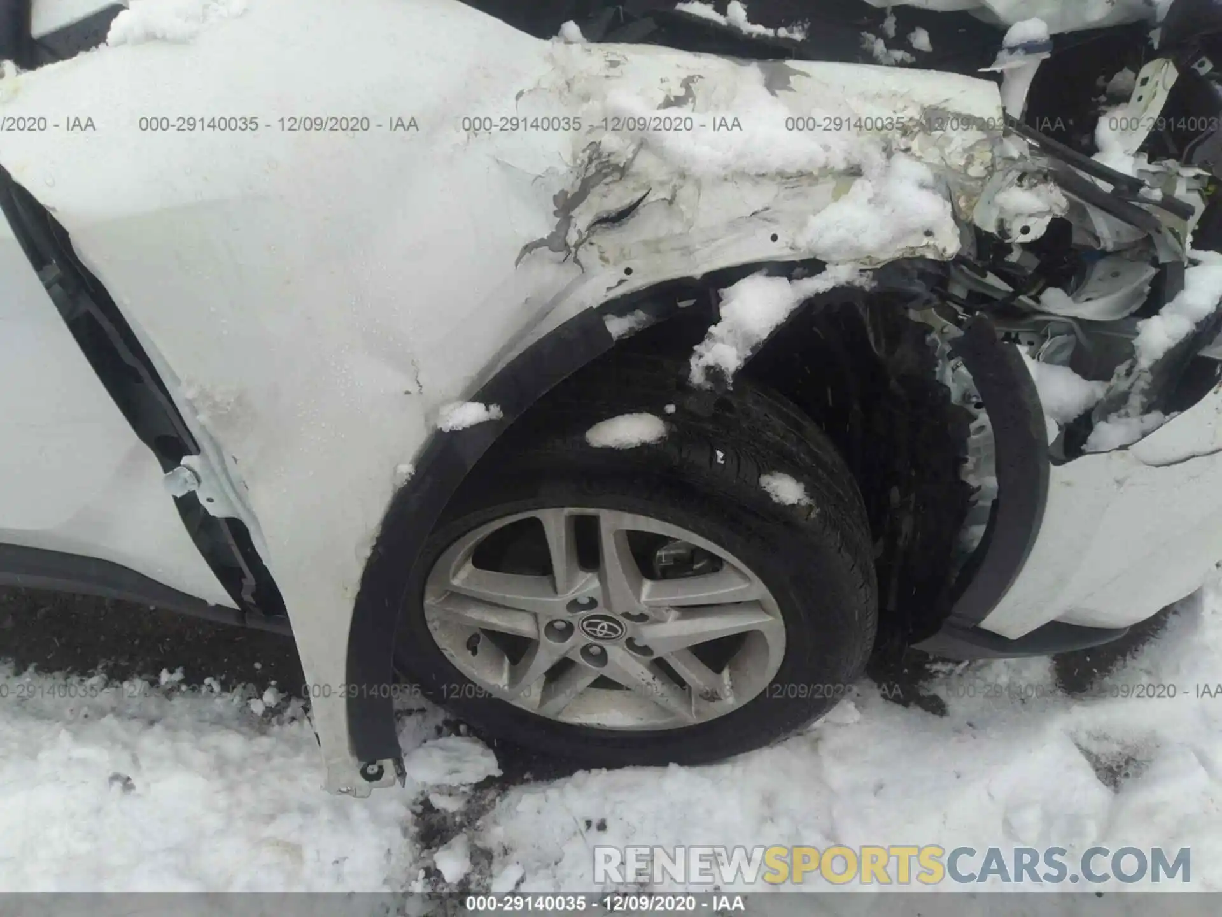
The tire at pixel column 688, row 502 sits 1.49 m from the camera.
Judging from the image, the wheel well at pixel column 797, row 363 is about 0.99 m long.
The estimated length of the snow chunk on tire at pixel column 758, row 317 is 0.22 m.
Between the snow chunk on tire at pixel column 758, row 317 and the wheel well at pixel column 797, row 363, the nearer to the camera turns out to be the snow chunk on tire.
